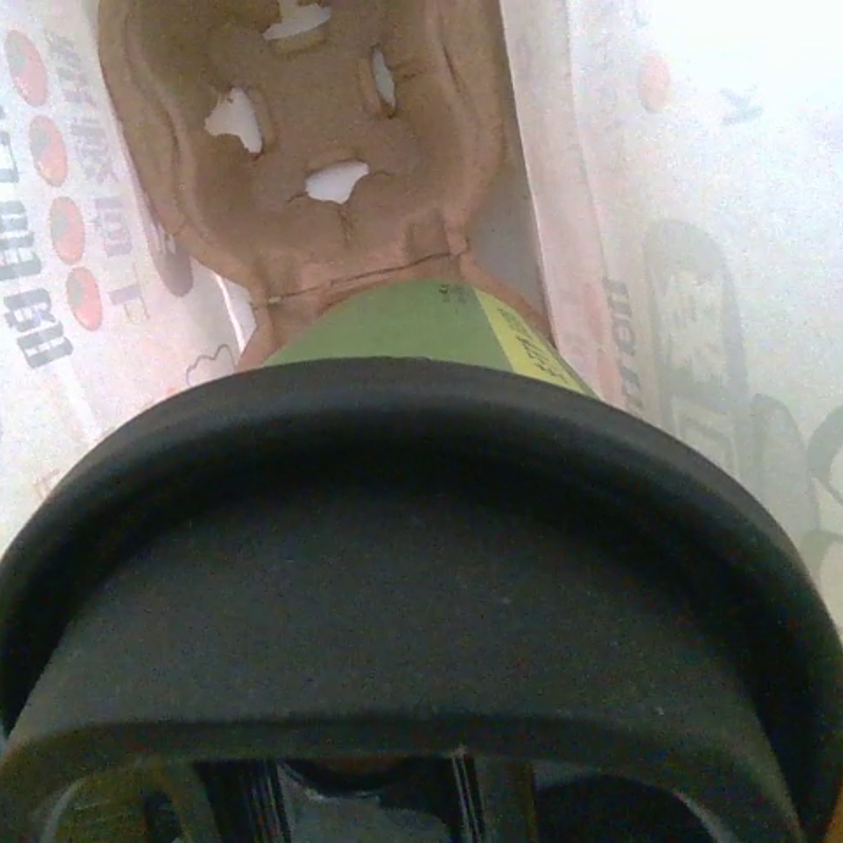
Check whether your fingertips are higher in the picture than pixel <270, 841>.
Yes
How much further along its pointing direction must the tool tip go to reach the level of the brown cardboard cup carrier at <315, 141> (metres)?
0.124 metres
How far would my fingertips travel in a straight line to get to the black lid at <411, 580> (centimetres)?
5.1 centimetres
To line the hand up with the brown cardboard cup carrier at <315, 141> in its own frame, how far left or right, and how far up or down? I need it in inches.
Left by 0.7 inches; up by 2.3 inches
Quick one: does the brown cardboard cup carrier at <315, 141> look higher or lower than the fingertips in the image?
Higher
